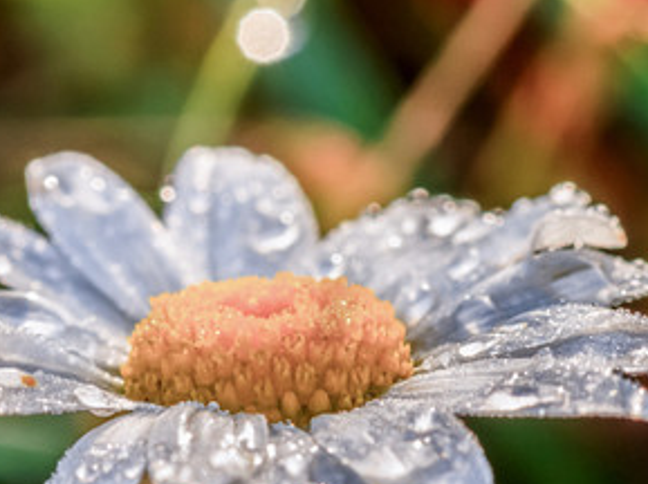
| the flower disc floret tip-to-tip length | 1.4 cm |
